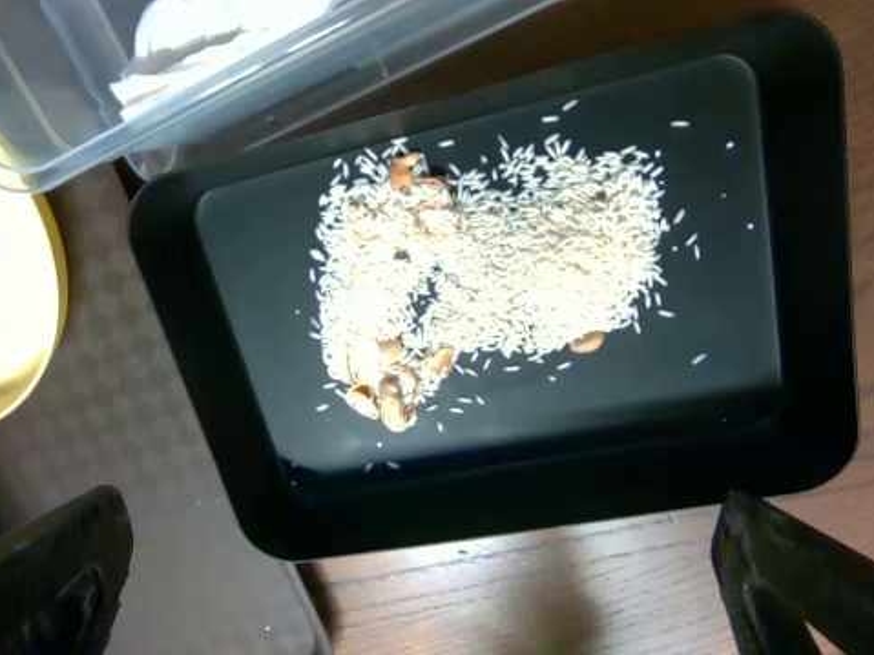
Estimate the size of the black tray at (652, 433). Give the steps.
Physical size ~ 27.4 cm
Edge pixels: (193, 398), (846, 237)
Apparent size = sqrt((846 - 193)**2 + (398 - 237)**2) = 673 px
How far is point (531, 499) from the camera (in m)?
0.283
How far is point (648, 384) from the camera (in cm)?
27.8
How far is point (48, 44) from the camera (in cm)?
24.3
